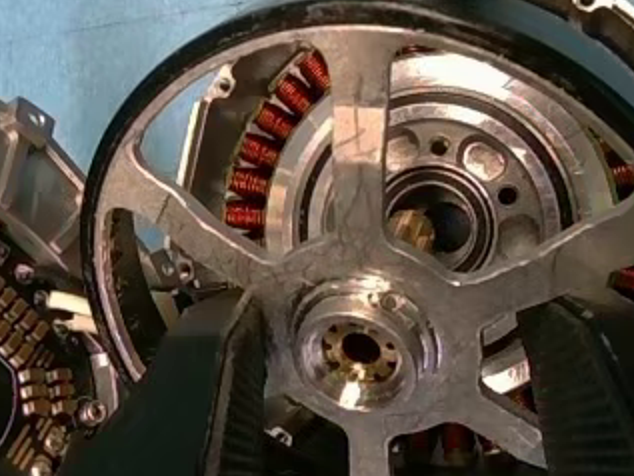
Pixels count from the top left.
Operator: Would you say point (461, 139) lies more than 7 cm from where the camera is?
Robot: Yes
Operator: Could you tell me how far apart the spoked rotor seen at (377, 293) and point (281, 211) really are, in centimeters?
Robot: 4.8 cm
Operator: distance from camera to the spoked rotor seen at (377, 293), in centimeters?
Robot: 9.9 cm
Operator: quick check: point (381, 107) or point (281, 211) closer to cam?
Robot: Point (381, 107)
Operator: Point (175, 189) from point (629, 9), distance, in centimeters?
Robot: 7.2 cm
